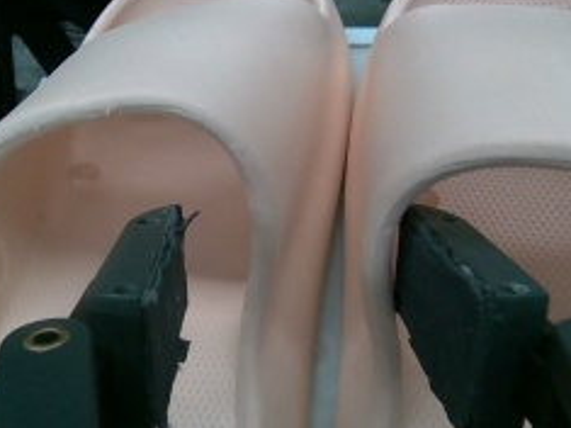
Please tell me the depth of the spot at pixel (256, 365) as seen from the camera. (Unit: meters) 0.127 m.
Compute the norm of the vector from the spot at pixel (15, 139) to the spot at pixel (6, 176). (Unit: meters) 0.047 m.
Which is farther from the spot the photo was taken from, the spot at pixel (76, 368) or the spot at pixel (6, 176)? The spot at pixel (6, 176).
